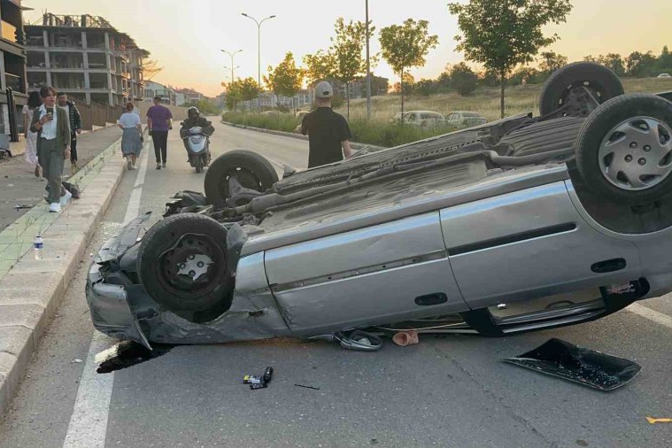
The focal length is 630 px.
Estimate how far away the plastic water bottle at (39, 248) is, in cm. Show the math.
Endpoints: (38, 234), (38, 259)
Actual size: about 24.1 cm
Size in pixels = 259 - 234 = 25 px
Depth = focal length * actual size / size in pixels = 630 * 24.1 / 25 = 607.3 cm
